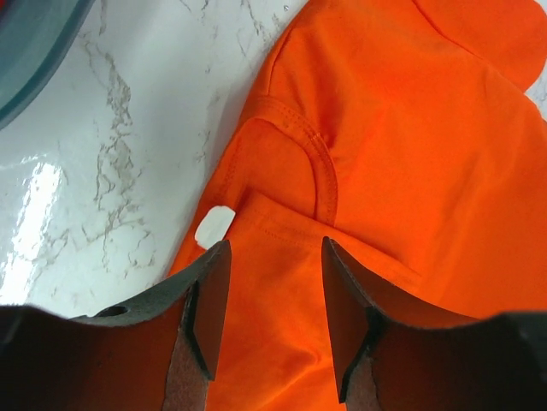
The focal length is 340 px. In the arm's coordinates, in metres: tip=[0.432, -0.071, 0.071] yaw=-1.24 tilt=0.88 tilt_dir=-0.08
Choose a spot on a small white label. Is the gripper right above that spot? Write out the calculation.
Small white label: at (214, 227)
Going straight down, the gripper lands at: (236, 230)
Gap right in the image ≈ -0.013 m
Gap up in the image ≈ 0.002 m
Image right, in the arm's axes = (cos(yaw), sin(yaw)) = (cos(-1.24), sin(-1.24)) = (0.325, -0.946)
Image up, in the arm's axes = (-sin(yaw), cos(yaw)) = (0.946, 0.325)
Move = gap right * image right + gap up * image up = -0.013 * (0.325, -0.946) + 0.002 * (0.946, 0.325) = (-0.002, 0.013) m
Target = tip + move = (0.432, -0.071) + (-0.002, 0.013) = (0.430, -0.058) m
Distance to move = sqrt((-0.002)^2 + 0.013^2) = 0.013 m
Lined up (within 0.02 m)? 0.013 < 0.02, so yes
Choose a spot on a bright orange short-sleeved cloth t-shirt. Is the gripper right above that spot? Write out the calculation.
Bright orange short-sleeved cloth t-shirt: at (390, 137)
Going straight down, the gripper lands at: (236, 230)
Gap right in the image ≈ 0.114 m
Gap up in the image ≈ 0.058 m
Image right, in the arm's axes = (cos(yaw), sin(yaw)) = (cos(-1.24), sin(-1.24)) = (0.325, -0.946)
Image up, in the arm's axes = (-sin(yaw), cos(yaw)) = (0.946, 0.325)
Move = gap right * image right + gap up * image up = 0.114 * (0.325, -0.946) + 0.058 * (0.946, 0.325) = (0.092, -0.089) m
Target = tip + move = (0.432, -0.071) + (0.092, -0.089) = (0.524, -0.160) m
Distance to move = sqrt(0.092^2 + (-0.089)^2) = 0.128 m
Lined up (within 0.02 m)? 0.128 >= 0.02, so no
